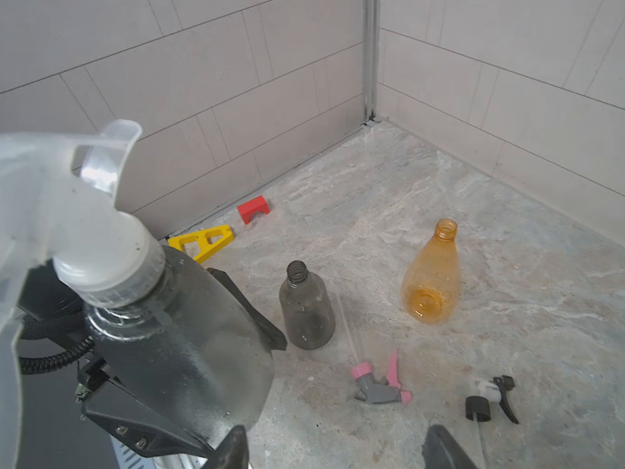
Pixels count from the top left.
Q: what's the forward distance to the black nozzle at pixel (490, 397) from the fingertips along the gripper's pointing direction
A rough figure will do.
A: 25 cm
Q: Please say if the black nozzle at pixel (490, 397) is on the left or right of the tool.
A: Right
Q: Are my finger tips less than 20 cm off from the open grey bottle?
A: Nope
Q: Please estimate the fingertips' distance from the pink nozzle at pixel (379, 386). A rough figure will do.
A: 39 cm
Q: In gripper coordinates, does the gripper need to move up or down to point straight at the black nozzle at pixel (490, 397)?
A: Down
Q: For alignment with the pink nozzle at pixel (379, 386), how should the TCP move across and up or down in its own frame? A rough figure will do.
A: 6 cm right, 27 cm down
